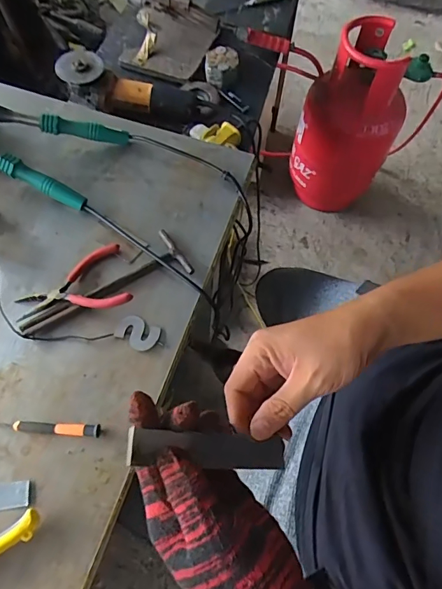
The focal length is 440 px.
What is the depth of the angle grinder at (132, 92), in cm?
89.0
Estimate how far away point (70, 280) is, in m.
0.548
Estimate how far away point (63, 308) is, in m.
0.561
